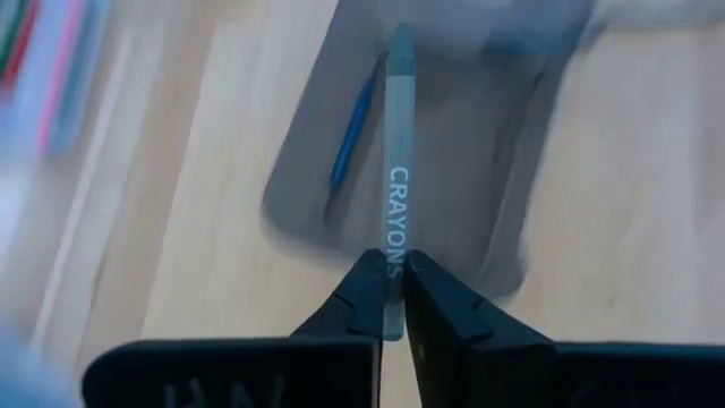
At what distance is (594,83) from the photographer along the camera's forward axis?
26.2cm

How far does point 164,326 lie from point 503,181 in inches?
10.64

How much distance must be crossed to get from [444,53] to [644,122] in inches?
5.85

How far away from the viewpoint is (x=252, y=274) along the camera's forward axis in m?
0.271

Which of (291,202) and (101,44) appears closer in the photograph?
(291,202)

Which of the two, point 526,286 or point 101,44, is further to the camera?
point 101,44

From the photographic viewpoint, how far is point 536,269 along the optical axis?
0.244 m

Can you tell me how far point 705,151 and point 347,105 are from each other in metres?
0.249

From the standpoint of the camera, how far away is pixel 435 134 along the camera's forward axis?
27.1 centimetres

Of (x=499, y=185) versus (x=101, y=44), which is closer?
(x=499, y=185)

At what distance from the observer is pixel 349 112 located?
28.4 cm

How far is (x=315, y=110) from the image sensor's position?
0.289 metres

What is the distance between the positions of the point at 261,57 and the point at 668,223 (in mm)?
325

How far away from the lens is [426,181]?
26.5 cm

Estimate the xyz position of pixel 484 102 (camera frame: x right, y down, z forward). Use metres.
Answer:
(0.088, -0.078, 0.271)

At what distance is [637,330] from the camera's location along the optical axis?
0.229m

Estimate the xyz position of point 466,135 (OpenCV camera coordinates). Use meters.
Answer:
(0.073, -0.053, 0.268)

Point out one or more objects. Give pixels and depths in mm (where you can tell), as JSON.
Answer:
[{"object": "smoky grey bin", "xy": [515, 170], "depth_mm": 257}, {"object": "grey crayon", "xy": [395, 180]}, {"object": "blue pen", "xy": [352, 122], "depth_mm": 282}]
